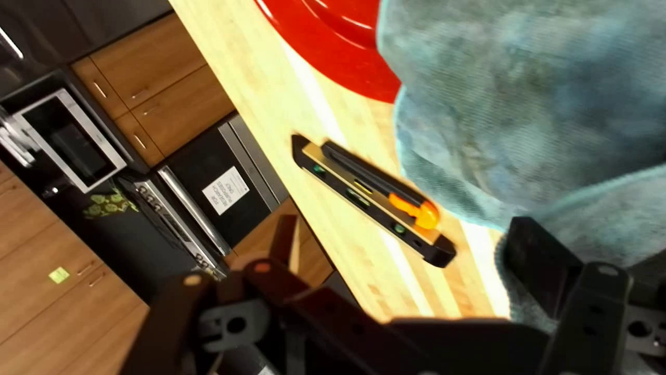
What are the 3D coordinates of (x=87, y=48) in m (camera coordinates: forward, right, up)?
(2.077, -1.337, 0.755)

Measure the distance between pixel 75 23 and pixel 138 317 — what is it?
1.855m

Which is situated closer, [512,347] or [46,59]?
[512,347]

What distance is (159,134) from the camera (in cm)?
236.6

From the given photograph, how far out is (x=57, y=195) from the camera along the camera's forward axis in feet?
8.155

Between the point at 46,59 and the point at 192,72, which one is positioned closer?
the point at 46,59

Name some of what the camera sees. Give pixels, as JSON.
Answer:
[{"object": "towel", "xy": [525, 99]}]

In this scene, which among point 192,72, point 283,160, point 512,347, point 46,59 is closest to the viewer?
point 512,347

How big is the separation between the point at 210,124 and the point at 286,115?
230.0 centimetres

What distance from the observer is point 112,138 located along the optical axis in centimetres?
224.6

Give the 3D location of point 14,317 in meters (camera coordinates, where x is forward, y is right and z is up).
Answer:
(2.188, -1.825, -0.744)

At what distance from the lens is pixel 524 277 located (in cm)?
14.5

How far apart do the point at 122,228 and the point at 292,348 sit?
3031 mm

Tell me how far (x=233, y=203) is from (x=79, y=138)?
3.243ft

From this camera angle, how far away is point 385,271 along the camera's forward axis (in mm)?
553

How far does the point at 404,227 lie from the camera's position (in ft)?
1.344

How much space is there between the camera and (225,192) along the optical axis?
2.600 m

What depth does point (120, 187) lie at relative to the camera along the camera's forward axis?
104.04 inches
